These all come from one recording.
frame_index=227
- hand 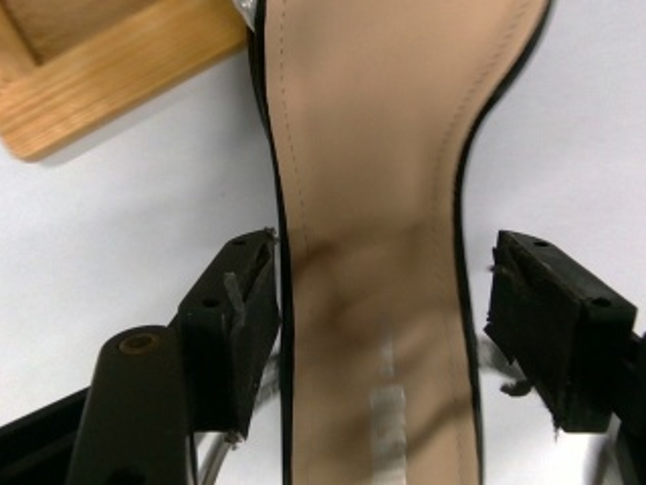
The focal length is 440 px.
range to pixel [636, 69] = 14.4 cm.
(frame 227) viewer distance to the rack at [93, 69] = 13.1 cm.
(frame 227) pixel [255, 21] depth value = 10.7 cm.
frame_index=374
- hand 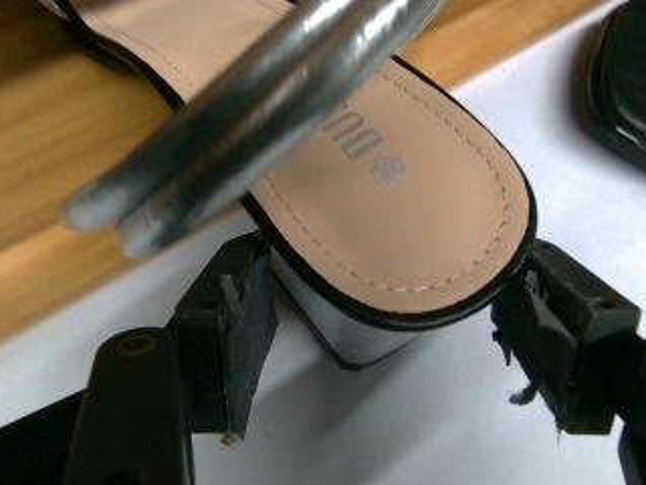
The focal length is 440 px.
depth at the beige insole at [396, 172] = 8.5 cm.
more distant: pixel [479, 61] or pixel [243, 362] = Pixel [479, 61].
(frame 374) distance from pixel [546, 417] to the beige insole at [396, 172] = 8.8 cm.
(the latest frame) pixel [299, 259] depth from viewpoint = 7.8 cm.
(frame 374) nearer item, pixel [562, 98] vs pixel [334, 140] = Pixel [334, 140].
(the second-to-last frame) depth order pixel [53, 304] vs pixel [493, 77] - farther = Pixel [53, 304].
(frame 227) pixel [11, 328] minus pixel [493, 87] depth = 2.9 cm.
